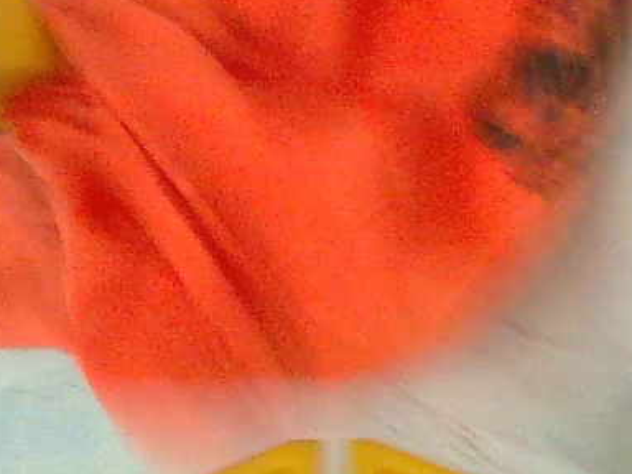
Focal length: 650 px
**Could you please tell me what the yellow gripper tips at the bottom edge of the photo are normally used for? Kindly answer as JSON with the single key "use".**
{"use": "grasping and holding objects"}

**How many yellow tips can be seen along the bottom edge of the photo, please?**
There are two yellow tips along the bottom edge.

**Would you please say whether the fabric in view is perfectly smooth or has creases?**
It has creases

**How much farther from the camera is the spot seen at <298, 162> than the surface at <578, 30> in centimetres?**
3.1 centimetres

